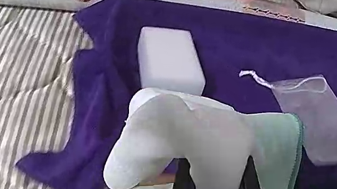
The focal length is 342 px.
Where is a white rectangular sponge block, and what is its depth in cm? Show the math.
Position in the image: (170, 60)
Edges: (137, 56), (200, 64)
Span in pixels = sqrt((200 - 137)^2 + (64 - 56)^2) = 64 px
True span ≈ 5.7 cm
Depth = focal length * true span / span in pixels = 342 * 5.7 / 64 = 30.5 cm
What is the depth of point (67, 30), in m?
0.348
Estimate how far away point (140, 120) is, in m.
0.097
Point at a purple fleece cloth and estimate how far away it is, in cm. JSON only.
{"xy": [237, 49], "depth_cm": 38.2}
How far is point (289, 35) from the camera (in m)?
0.400
